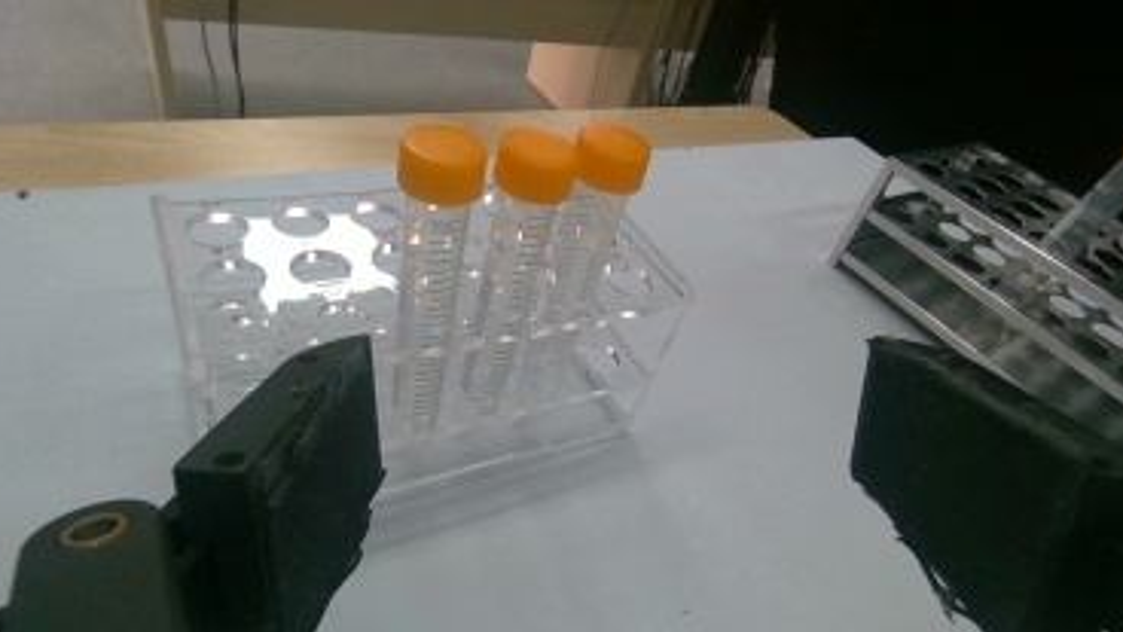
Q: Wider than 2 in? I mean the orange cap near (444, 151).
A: No.
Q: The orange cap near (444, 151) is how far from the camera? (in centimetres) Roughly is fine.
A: Somewhere near 15 cm.
